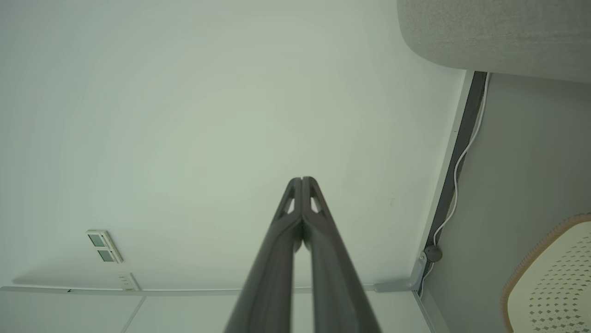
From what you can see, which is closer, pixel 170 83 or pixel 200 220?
pixel 170 83

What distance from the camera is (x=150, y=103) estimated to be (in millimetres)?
591

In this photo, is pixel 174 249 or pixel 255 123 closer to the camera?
pixel 255 123

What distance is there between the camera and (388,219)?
31.79 inches

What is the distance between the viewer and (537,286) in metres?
0.35

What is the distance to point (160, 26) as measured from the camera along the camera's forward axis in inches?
19.83

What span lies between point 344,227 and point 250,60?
619mm

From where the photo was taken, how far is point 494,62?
0.816 feet

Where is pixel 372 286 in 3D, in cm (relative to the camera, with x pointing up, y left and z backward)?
(-50.9, -32.5, -95.5)

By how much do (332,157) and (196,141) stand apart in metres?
0.40

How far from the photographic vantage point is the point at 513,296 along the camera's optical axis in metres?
0.37

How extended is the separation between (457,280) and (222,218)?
2.662 ft

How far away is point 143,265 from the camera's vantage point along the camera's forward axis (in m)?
0.87

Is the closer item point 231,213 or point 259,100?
point 259,100

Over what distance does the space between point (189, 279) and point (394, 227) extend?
2.706 feet

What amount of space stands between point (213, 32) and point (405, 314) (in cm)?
113.0

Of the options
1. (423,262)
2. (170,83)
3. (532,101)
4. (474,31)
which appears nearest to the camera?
(474,31)

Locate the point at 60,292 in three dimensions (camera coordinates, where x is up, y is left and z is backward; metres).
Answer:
(-0.550, 1.014, -0.928)

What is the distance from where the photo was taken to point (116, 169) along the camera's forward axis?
2.238 ft

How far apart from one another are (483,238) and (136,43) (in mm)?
1027

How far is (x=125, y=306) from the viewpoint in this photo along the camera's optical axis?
34.89 inches

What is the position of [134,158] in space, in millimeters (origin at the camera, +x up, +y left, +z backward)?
(19, 475, -665)

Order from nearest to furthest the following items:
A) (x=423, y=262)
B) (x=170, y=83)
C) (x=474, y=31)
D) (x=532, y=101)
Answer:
(x=474, y=31)
(x=532, y=101)
(x=170, y=83)
(x=423, y=262)
